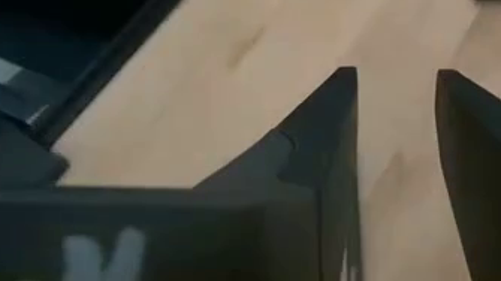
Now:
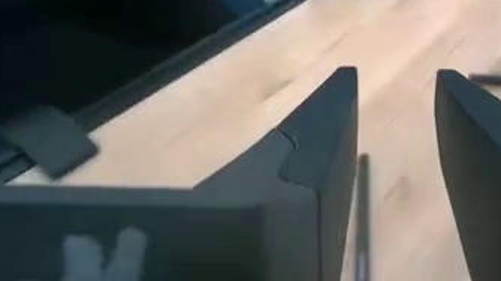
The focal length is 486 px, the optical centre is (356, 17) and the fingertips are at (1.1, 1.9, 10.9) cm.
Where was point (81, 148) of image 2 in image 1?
[49, 165]
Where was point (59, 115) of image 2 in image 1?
[14, 133]
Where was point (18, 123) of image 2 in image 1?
out of view
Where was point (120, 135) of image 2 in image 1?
[88, 137]
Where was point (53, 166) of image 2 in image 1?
[28, 180]
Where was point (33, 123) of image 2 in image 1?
out of view
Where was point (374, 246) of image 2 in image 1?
[366, 231]
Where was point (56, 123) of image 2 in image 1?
[12, 143]
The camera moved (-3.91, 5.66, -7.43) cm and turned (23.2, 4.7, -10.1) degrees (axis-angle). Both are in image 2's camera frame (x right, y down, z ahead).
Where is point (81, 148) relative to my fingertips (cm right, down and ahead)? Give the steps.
In image 1: (49, 165)
Lens distortion: small
Without the rotation = (49, 165) rotated by (-23.2, -4.7, 10.1) degrees = (-139, 360)
Disparity in x = -139 - 81 = -220 px
Pixels from centre = -139 - 356 = -495 px
Depth = (focal length * move right - pixels from centre * move ahead) / disparity = (486 * (-3.91) - (-495) * (-7.43)) / (-220) = (-1900.26 - 3677.85) / (-220) = -5578.11 / (-220) = 25.4 cm
Right of the camera = (x - centre x) * depth / focal length = (81 - 356) * 25.4 / 486 = -14.4 cm
Down from the camera = (y - centre y) * depth / focal length = (148 - 17) * 25.4 / 486 = 6.8 cm
From the fingertips = (right, down, depth) - fingertips = (-14.4, 6.8, 25.4) - (1.1, 1.9, 10.9) = (-15.5, 4.9, 14.5) cm
Between the fingers? no
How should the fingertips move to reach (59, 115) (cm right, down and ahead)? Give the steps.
In image 1: (14, 133)
Lens distortion: small
Without the rotation = (14, 133) rotated by (-23.2, -4.7, 10.1) degrees = (-162, 305)
Disparity in x = -162 - 59 = -221 px
Pixels from centre = -162 - 356 = -518 px
Depth = (focal length * move right - pixels from centre * move ahead) / disparity = (486 * (-3.91) - (-518) * (-7.43)) / (-221) = (-1900.26 - 3848.74) / (-221) = -5749 / (-221) = 26.0 cm
Right of the camera ≈ -16.1 cm
Down from the camera ≈ 5.3 cm
From the fingertips = (right, down, depth) - fingertips = (-16.1, 5.3, 26.0) - (1.1, 1.9, 10.9) = (-17.2, 3.4, 15.1) cm
Between the fingers? no
